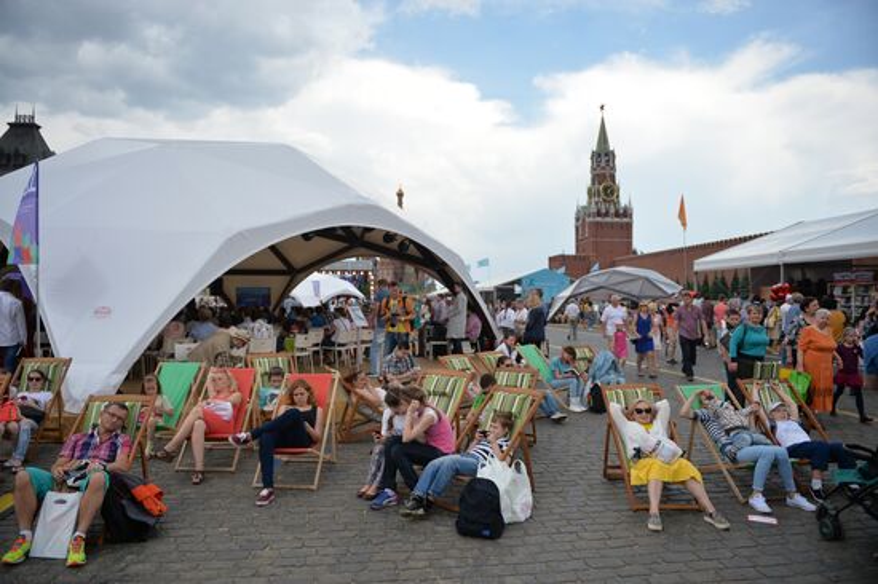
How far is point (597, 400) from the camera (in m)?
7.684
